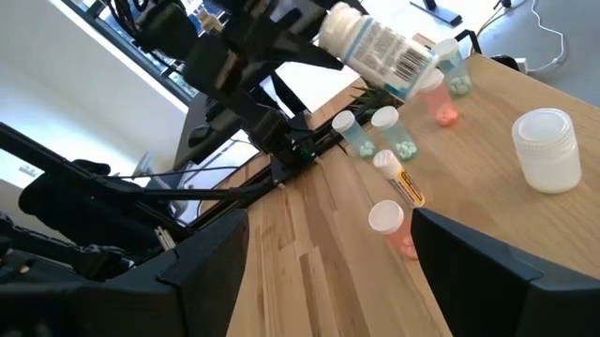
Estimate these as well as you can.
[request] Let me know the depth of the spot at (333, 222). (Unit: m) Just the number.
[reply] 0.546
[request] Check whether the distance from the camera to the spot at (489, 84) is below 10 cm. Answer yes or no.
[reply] No
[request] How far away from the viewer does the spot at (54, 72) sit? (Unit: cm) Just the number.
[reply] 293.7
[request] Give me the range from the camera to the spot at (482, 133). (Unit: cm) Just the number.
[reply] 29.3
